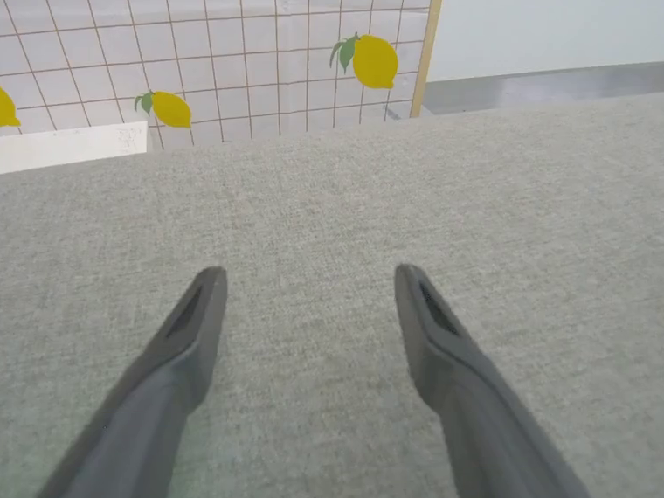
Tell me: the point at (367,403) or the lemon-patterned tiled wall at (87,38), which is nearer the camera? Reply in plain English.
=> The point at (367,403) is the nearer one.
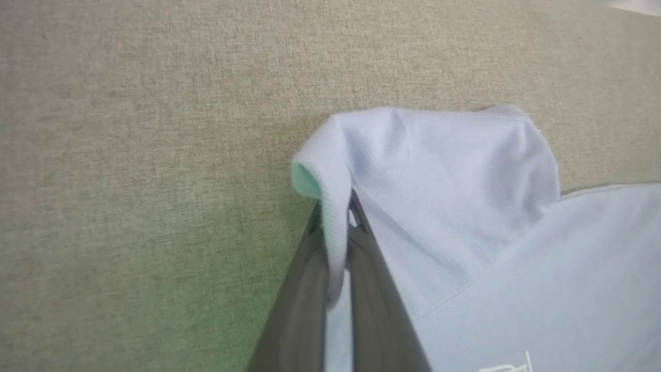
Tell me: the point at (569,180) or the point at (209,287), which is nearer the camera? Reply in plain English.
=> The point at (209,287) is the nearer one.
